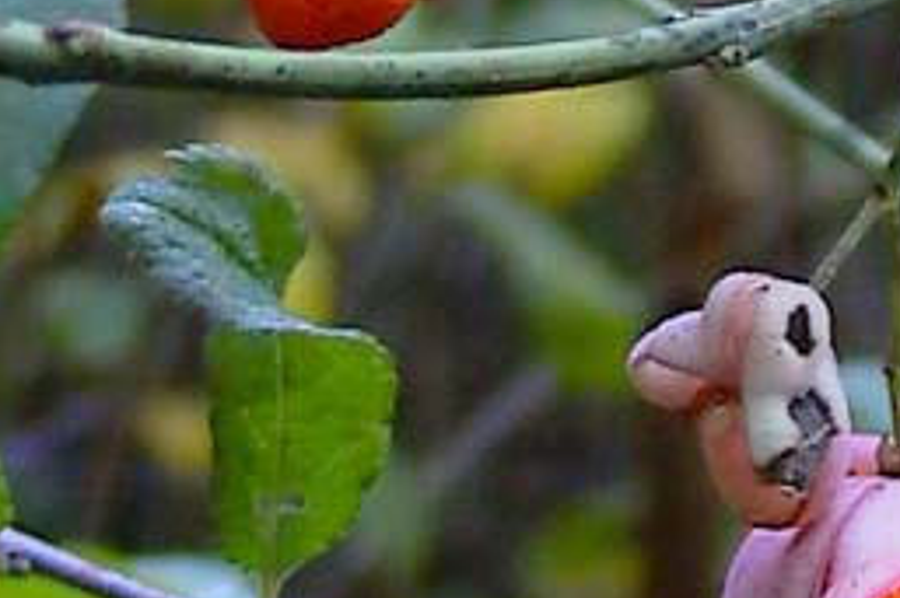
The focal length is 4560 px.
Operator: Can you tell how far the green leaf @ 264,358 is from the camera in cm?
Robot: Around 20.7 centimeters.
